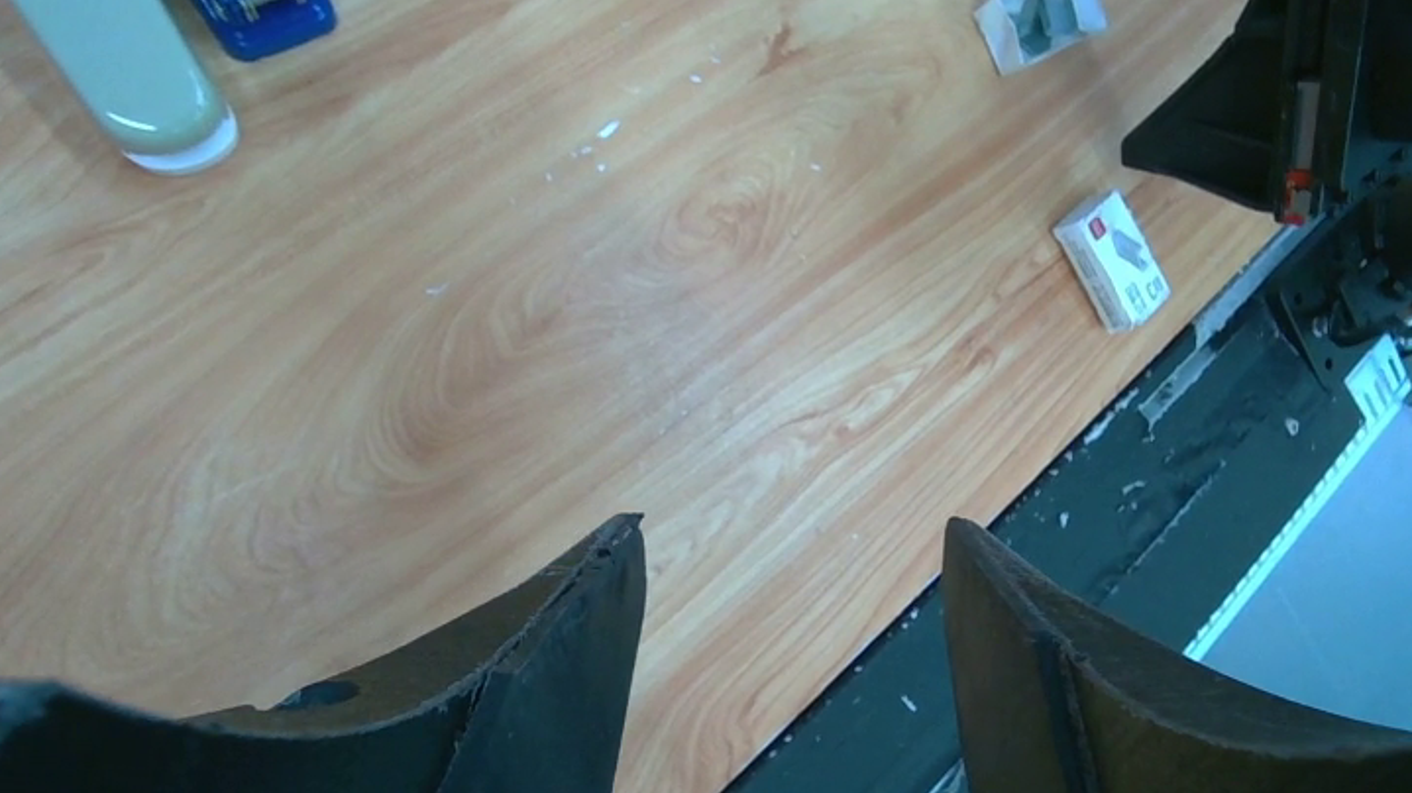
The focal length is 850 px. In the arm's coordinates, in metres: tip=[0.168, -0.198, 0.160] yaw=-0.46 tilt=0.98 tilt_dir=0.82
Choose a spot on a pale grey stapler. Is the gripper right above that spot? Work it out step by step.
Pale grey stapler: pixel (118, 61)
Going straight down, the gripper lands at: (612, 491)
Error right in the image ≈ -0.129 m
Error up in the image ≈ 0.106 m
Image right, in the arm's axes = (cos(yaw), sin(yaw)) = (cos(-0.46), sin(-0.46)) = (0.896, -0.444)
Image up, in the arm's axes = (-sin(yaw), cos(yaw)) = (0.444, 0.896)
Move = error right * image right + error up * image up = -0.129 * (0.896, -0.444) + 0.106 * (0.444, 0.896) = (-0.069, 0.152) m
Target = tip + move = (0.168, -0.198) + (-0.069, 0.152) = (0.099, -0.046) m
Length of the move = sqrt((-0.069)^2 + 0.152^2) = 0.167 m
Lined up (within 0.02 m)? 0.167 >= 0.02, so no
